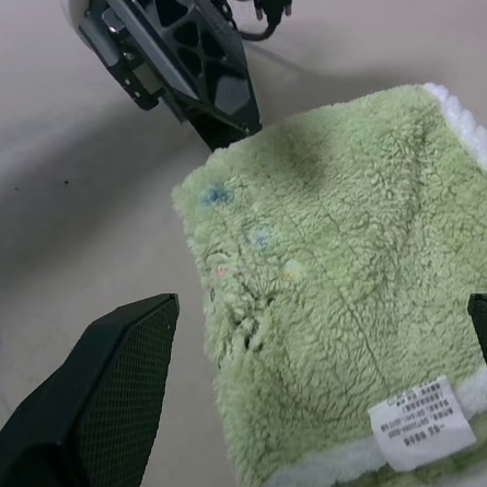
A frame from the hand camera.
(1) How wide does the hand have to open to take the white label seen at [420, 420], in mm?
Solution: 23 millimeters
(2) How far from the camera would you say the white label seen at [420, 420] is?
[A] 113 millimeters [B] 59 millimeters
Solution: A
